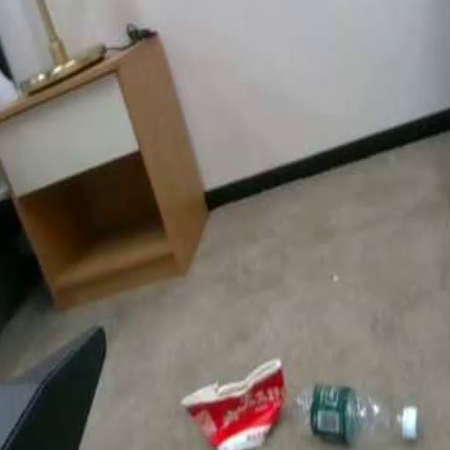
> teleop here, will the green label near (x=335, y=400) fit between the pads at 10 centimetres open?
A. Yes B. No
A.
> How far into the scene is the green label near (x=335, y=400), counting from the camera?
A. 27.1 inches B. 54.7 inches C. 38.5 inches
A.
